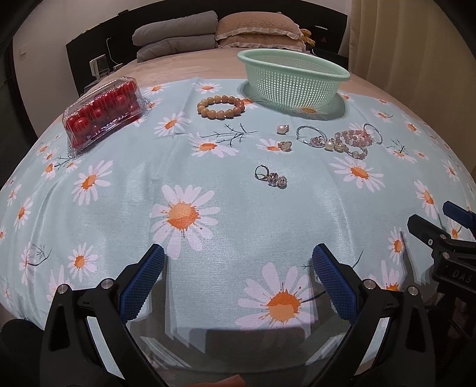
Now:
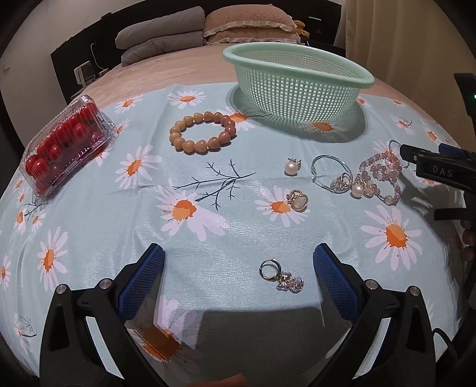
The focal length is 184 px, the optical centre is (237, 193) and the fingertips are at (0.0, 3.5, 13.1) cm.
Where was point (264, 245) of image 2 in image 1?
[261, 162]
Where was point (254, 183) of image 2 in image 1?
[255, 136]
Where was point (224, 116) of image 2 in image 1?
[236, 99]
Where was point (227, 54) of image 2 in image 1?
[241, 57]
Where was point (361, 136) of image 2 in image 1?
[339, 118]
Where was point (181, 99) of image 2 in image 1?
[203, 88]
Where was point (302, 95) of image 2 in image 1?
[295, 86]
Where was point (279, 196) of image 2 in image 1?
[272, 144]
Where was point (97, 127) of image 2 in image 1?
[134, 101]
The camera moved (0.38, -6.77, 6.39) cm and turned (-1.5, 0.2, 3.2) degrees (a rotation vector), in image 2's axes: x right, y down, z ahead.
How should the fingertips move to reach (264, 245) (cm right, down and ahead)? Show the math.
Same point in image 1: (261, 162)
Lens distortion: small
Without the rotation = (261, 162) rotated by (1.5, -0.2, -3.2) degrees = (259, 156)
Disparity in y = 156 - 245 = -89 px
Pixels from centre = 156 - 193 = -37 px
Depth = (focal length · move down - pixels from centre · move ahead) / disparity = (184 · (-6.77) - (-37) · 6.39) / (-89) = (-1245.68 - (-236.43)) / (-89) = -1009.25 / (-89) = 11.3 cm
Right of the camera = (x - centre x) · depth / focal length = (264 - 237) · 11.3 / 184 = 1.7 cm
Down from the camera = (y - centre y) · depth / focal length = (245 - 193) · 11.3 / 184 = 3.2 cm
Offset = (right, down, depth) - fingertips = (1.7, 3.2, 11.3) - (0.0, 3.5, 13.1) = (1.7, -0.3, -1.8) cm
Between the fingers? yes
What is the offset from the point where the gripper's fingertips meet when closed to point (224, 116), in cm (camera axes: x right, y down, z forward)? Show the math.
Same point in image 1: (236, 99)
Lens distortion: too large to triangulate
Depth ≈ 19.2 cm
Right of the camera ≈ -1.4 cm
Down from the camera ≈ -8.6 cm
Offset = (right, down, depth) - fingertips = (-1.4, -8.6, 19.2) - (0.0, 3.5, 13.1) = (-1.4, -12.1, 6.1) cm
Between the fingers? no
